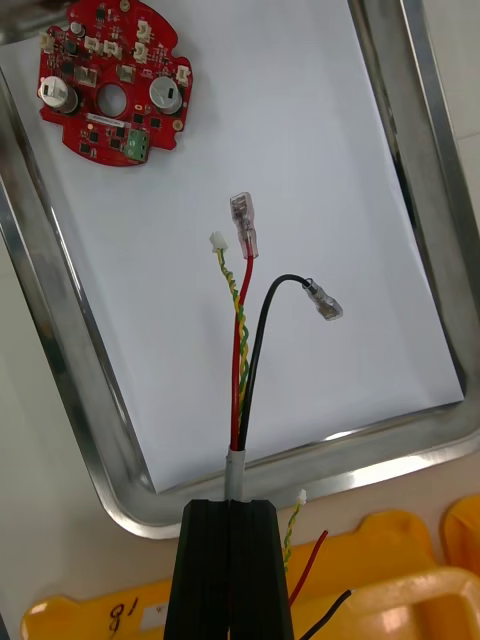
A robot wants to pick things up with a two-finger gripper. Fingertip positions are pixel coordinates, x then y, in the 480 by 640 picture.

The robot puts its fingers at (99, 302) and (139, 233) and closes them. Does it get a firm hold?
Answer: No

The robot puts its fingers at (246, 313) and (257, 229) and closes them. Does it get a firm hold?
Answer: No

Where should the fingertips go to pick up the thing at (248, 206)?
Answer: [[194, 382], [278, 318]]

